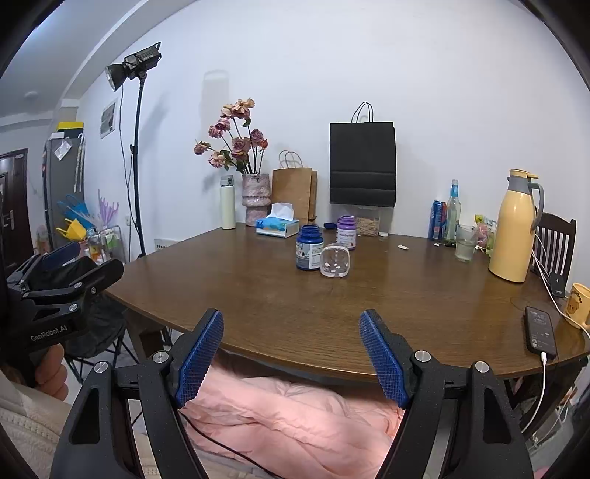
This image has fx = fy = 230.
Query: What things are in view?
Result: In view are a table, jars, a vase of flowers, paper bags, a tissue box, a yellow jug, a glass, a phone-like device, a chair, a lamp on a stand, pink fabric and a gripper.
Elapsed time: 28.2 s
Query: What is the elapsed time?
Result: The elapsed time is 28.2 s.
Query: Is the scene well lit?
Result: Yes, the scene is brightly and fairly evenly lit.
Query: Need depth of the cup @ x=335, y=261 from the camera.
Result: 48cm.
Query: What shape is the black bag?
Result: The black bag is rectangular.
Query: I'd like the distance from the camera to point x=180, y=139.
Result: Around 115cm.
